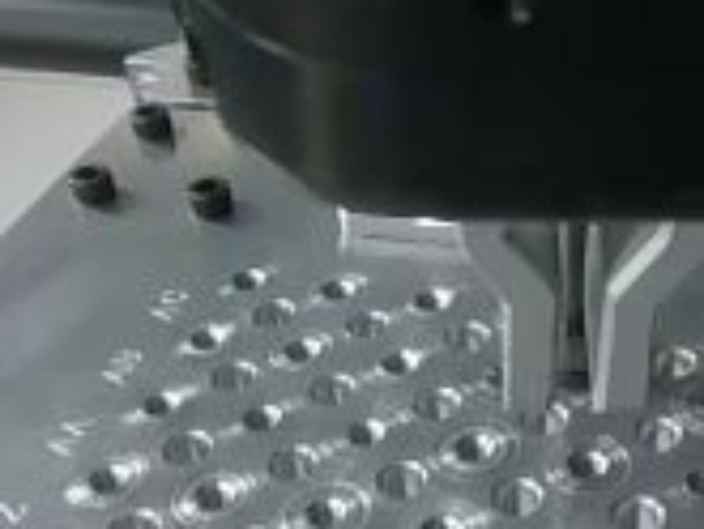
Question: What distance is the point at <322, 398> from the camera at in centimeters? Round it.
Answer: approx. 24 cm

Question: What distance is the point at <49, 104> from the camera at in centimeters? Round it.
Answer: approx. 187 cm

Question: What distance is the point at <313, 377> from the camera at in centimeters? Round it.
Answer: approx. 24 cm

